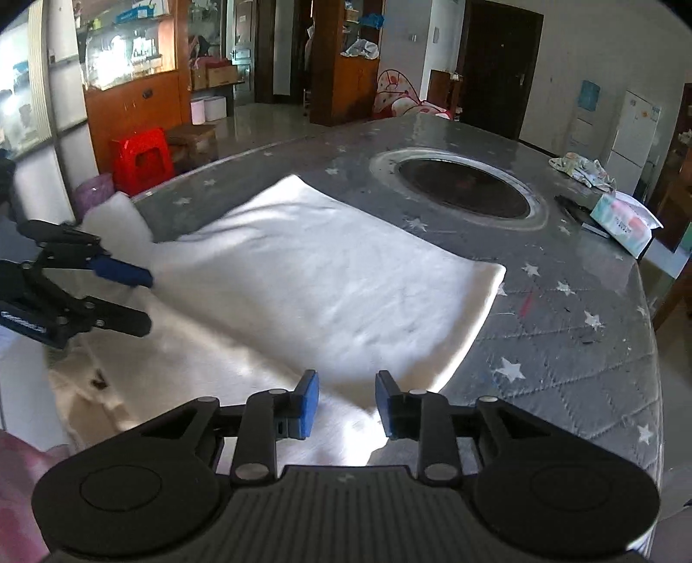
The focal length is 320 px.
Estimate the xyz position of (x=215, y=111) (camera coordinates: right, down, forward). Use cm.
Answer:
(-160.8, -232.4, 324.6)

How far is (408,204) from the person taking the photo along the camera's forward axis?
41.2 cm

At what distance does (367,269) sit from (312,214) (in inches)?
4.35

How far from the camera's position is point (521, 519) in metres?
0.039

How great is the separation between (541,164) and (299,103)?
4084 mm

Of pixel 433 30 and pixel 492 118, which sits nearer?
pixel 433 30

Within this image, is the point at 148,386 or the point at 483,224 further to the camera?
the point at 483,224

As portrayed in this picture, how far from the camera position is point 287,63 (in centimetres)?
357.0

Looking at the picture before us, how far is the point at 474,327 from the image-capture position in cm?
24.2

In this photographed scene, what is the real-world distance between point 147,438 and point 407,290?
0.797 ft

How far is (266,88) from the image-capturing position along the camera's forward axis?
3.852 metres

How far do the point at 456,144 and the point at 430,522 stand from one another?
0.826 m

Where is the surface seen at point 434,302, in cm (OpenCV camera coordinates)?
(7.6, 0.3, 26.7)

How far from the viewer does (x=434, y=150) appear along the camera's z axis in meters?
0.634

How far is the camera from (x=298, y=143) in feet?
1.917

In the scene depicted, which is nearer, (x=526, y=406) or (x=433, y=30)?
(x=526, y=406)

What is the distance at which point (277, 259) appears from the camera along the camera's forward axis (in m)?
0.294

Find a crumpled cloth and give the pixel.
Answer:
(580,169)
